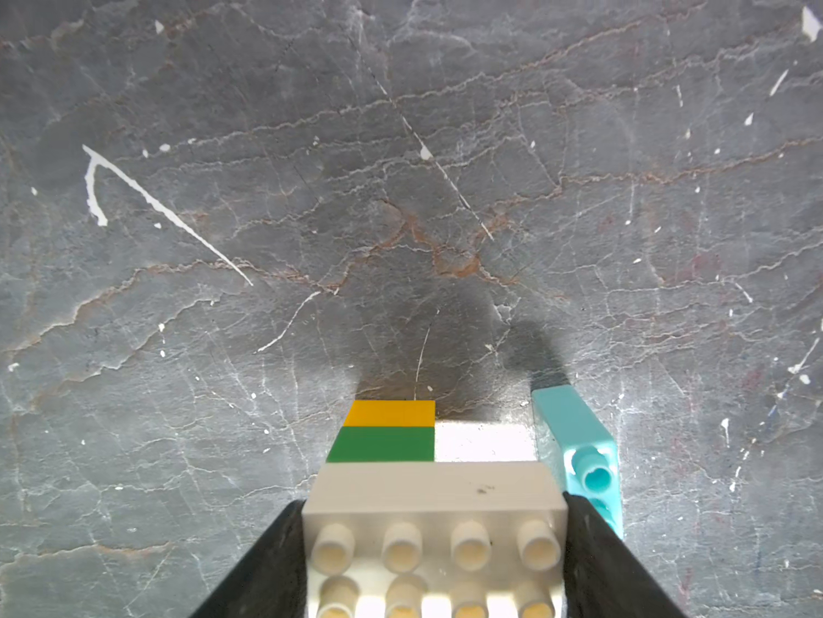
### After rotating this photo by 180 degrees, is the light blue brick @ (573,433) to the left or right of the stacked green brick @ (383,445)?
left

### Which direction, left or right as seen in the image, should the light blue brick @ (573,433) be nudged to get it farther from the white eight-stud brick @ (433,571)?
right

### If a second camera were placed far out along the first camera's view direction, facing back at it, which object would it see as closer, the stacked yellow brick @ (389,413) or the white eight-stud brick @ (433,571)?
the stacked yellow brick

